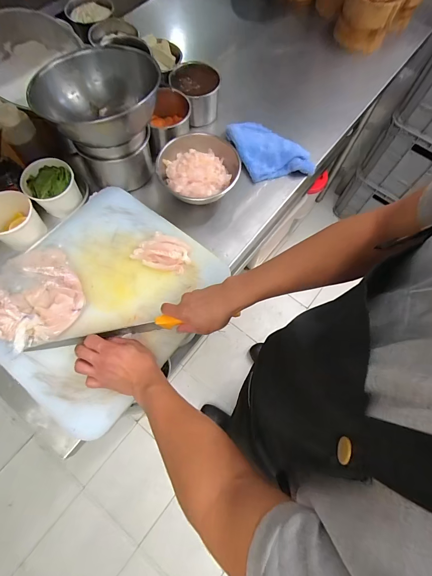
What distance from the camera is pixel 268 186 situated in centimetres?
68.8

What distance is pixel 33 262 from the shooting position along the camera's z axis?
0.536m

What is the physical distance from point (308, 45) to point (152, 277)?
0.860 m

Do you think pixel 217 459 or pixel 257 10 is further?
pixel 257 10

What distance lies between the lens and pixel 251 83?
978mm

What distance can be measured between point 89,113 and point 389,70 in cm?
104.9

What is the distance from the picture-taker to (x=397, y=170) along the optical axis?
1.220 m

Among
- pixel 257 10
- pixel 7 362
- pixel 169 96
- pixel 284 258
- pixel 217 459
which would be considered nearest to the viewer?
pixel 217 459

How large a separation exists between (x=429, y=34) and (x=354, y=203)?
0.640 metres

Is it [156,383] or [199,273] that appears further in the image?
[199,273]

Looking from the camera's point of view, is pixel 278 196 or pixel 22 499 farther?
pixel 22 499

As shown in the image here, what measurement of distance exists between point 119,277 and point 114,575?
1147 mm

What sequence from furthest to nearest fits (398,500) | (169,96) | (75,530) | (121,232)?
(75,530)
(169,96)
(121,232)
(398,500)

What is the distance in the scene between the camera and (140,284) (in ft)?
1.821

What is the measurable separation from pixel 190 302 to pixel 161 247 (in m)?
0.165

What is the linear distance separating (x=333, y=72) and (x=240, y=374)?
1.172m

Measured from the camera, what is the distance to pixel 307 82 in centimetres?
101.3

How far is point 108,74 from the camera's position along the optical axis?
0.541 m

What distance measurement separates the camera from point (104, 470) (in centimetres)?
119.6

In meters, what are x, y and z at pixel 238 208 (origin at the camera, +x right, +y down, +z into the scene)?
(0.051, -0.181, 0.672)

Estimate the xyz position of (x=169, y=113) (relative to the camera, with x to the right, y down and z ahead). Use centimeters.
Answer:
(-11.2, -41.6, 70.3)

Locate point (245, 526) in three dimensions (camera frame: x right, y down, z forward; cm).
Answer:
(2.3, 18.7, 23.1)

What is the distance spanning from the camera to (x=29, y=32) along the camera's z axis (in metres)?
0.588
